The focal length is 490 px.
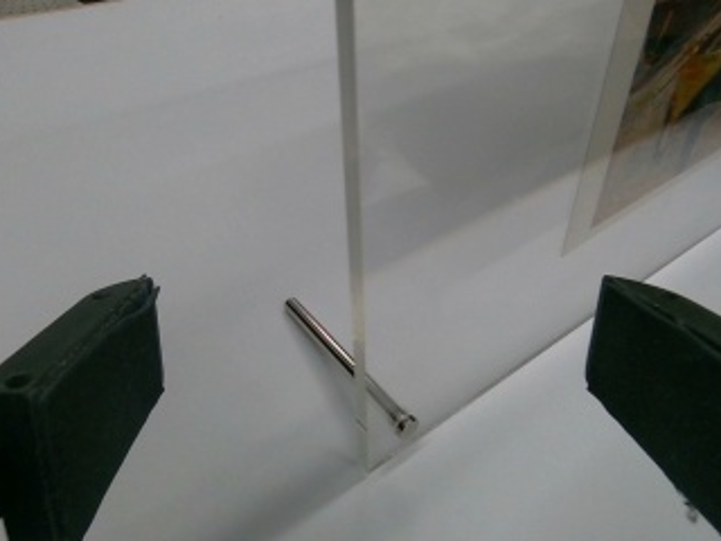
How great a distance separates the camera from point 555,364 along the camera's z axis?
18.9 cm

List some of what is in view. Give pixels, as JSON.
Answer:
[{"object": "slim metal pin", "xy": [348, 364]}]

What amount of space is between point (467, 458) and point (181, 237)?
147 mm

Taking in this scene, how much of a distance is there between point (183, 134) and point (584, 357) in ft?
0.73

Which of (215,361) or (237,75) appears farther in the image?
(237,75)

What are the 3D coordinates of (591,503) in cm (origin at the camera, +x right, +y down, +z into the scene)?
(7.0, 7.2, 15.5)

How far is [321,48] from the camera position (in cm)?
34.7

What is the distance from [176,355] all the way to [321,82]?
0.696 ft

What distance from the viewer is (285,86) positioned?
0.31 meters

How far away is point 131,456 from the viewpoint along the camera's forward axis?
148mm

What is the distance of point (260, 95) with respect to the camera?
29.8 centimetres

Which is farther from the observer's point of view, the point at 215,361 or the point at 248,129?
the point at 248,129

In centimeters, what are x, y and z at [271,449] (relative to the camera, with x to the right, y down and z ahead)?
(-2.9, 5.8, 15.5)

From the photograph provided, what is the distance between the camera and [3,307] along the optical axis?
17.9 centimetres

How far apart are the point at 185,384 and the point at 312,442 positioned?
4.9 cm

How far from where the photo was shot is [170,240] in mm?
211

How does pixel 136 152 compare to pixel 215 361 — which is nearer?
pixel 215 361

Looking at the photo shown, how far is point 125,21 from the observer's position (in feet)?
1.15
